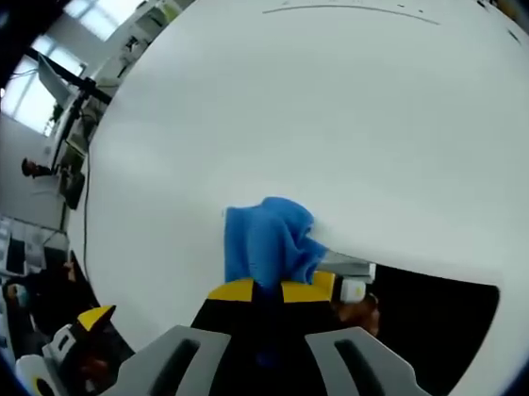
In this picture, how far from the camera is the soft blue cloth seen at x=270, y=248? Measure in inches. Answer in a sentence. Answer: Seen from the camera, the soft blue cloth seen at x=270, y=248 lies at a depth of 4.0 inches.
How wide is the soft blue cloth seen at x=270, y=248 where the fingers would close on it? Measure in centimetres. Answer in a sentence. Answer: A grasp on the soft blue cloth seen at x=270, y=248 requires a jaw opening of about 5.7 centimetres.
